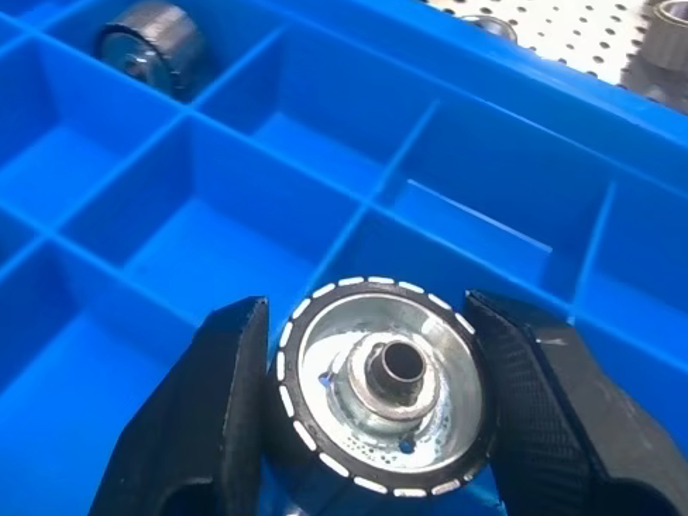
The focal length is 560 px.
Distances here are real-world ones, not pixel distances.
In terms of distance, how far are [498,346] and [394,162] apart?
78mm

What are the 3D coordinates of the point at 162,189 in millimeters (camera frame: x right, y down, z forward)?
(-53, -20, 160)

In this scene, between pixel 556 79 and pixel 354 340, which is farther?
pixel 556 79

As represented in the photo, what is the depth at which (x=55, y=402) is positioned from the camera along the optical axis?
134 millimetres

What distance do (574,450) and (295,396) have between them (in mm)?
36

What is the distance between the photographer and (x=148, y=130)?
0.547 feet

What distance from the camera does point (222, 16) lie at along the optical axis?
0.187m

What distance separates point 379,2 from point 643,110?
0.080 metres

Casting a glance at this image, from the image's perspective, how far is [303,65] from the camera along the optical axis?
0.610ft

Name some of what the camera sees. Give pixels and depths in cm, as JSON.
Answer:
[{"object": "small round metal rollers", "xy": [381, 395], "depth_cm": 7.9}]

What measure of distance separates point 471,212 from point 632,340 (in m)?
0.070

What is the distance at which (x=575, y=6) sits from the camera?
0.311 meters

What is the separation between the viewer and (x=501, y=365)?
0.085 m

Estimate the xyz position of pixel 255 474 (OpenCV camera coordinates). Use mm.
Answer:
(-12, 31, 78)

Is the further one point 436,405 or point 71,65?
point 71,65

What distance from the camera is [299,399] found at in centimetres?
7.9

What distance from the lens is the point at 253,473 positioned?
0.075 meters

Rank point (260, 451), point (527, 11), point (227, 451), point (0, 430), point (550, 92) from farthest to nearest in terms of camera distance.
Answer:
1. point (527, 11)
2. point (550, 92)
3. point (0, 430)
4. point (260, 451)
5. point (227, 451)
